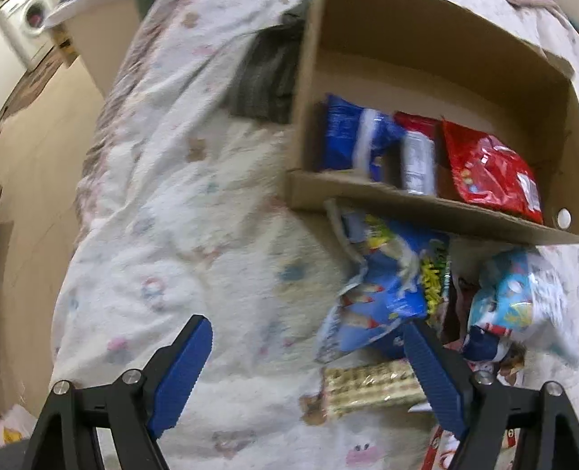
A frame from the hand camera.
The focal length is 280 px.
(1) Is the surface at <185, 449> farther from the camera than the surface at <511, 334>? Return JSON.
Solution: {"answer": true}
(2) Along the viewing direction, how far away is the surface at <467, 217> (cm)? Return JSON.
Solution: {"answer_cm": 14.0}
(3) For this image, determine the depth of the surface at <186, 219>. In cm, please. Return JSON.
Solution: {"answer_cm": 20.4}
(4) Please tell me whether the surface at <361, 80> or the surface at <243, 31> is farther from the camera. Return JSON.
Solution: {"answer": "surface at <243, 31>"}
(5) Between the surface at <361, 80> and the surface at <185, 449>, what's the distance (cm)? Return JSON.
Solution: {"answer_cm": 34.6}
